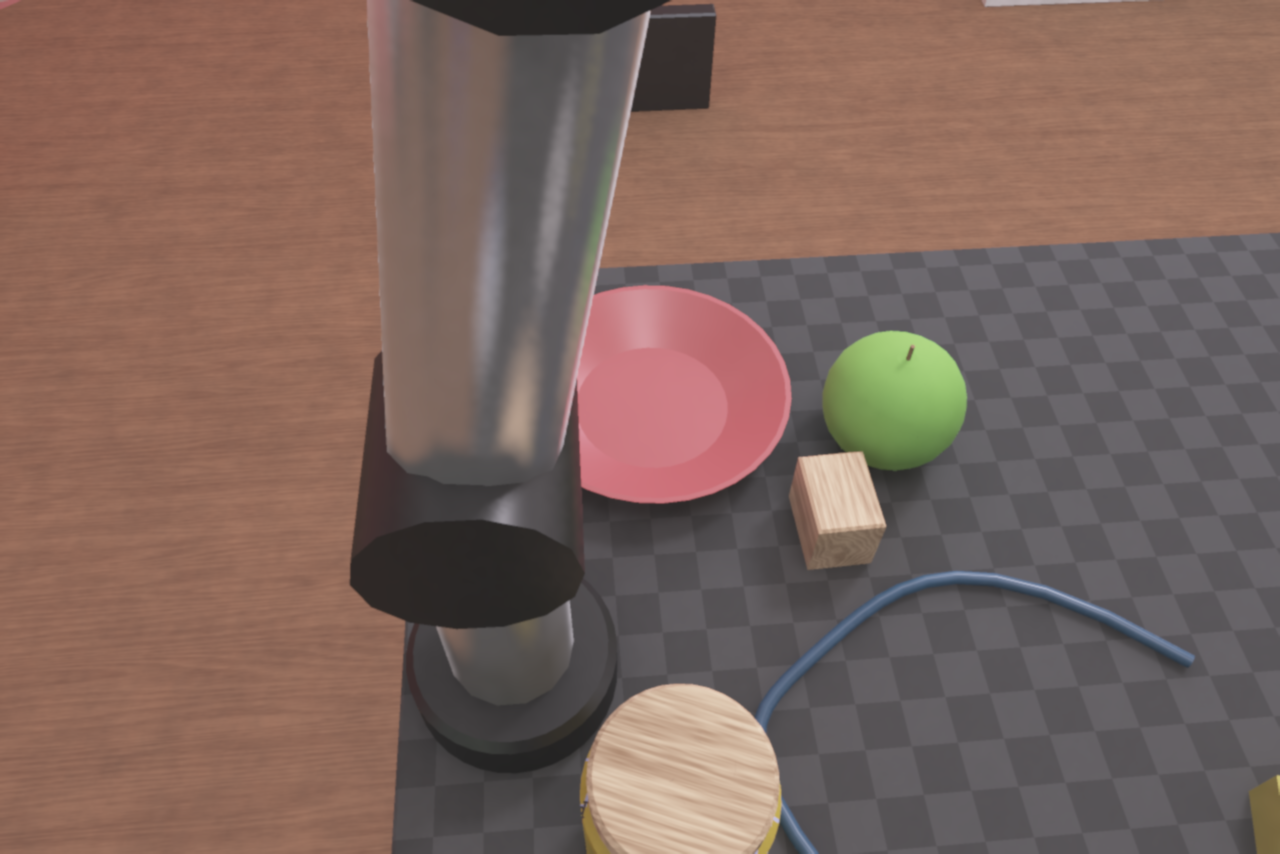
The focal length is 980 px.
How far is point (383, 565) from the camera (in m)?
0.302
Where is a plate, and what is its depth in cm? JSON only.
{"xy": [675, 395], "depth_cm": 57.8}
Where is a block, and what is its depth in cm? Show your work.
Pixel: (836, 510)
Edges: (823, 455), (850, 564)
Size in pixels = √((850 - 823)² + (564 - 455)²) = 112 px
Actual size ≈ 5.8 cm
Depth = focal length · actual size / size in pixels = 980 · 5.8 / 112 = 50.8 cm
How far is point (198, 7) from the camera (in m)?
2.408
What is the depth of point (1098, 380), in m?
0.594
